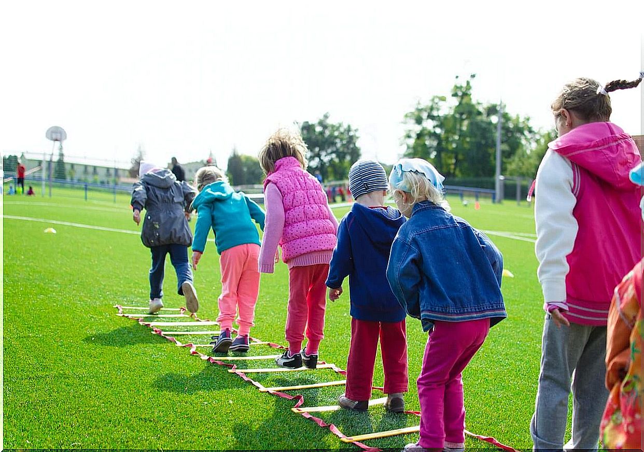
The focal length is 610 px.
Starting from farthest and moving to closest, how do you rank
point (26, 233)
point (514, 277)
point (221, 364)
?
point (26, 233)
point (514, 277)
point (221, 364)

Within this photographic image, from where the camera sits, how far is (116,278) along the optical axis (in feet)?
32.0

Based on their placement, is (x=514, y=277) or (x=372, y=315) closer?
(x=372, y=315)

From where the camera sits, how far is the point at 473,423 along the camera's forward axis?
4.02m

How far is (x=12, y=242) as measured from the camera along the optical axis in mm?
12680

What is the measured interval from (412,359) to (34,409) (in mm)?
3109

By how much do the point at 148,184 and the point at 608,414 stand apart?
630cm

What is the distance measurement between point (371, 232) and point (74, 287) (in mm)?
5883

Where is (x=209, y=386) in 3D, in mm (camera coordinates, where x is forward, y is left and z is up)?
(4590, 853, -1213)

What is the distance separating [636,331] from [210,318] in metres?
6.05

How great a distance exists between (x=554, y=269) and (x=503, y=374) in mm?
2479

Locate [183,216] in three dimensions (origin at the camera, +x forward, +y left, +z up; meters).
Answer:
(7.58, 1.73, 0.12)

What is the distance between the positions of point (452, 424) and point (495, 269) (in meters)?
0.93

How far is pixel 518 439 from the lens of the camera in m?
3.75

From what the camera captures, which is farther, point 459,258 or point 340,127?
point 340,127

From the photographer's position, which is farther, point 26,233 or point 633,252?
point 26,233

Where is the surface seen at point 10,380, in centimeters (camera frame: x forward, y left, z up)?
(449, 231, -114)

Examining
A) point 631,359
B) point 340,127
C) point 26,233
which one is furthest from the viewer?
point 340,127

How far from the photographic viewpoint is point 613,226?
304cm

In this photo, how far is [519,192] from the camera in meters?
41.8

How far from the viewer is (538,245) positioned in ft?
9.91

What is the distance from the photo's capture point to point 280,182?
17.2 ft

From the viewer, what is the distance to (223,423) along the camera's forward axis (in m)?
3.85
